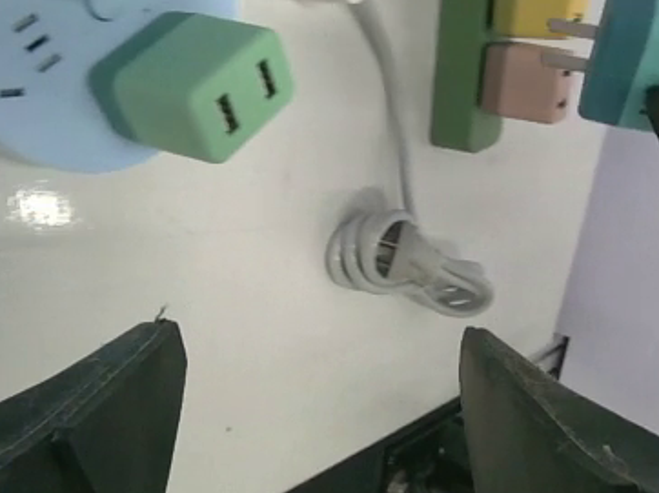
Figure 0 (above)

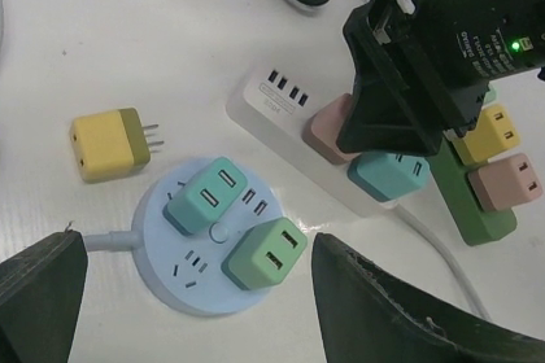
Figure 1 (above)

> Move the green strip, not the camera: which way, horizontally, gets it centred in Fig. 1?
left
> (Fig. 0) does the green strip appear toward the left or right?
right
